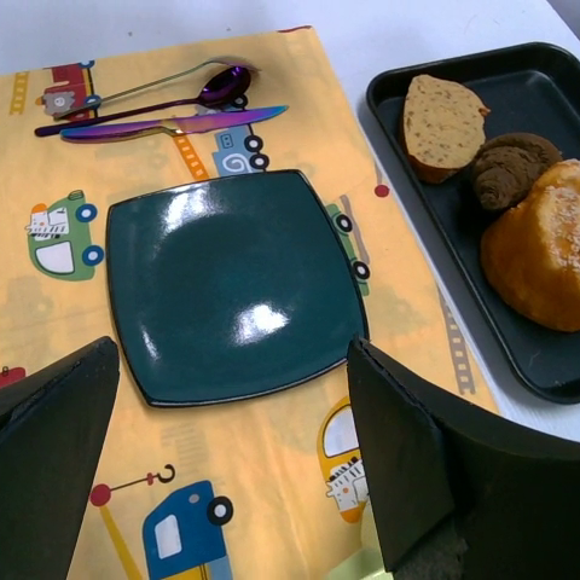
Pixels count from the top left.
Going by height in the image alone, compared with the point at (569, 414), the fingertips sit higher.
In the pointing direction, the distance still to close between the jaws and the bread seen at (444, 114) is 33.3 centimetres.
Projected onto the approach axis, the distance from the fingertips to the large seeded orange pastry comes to 15.4 centimetres.
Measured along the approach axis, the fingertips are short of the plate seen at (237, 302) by 14.1 centimetres.
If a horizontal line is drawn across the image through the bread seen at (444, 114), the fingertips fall below it.
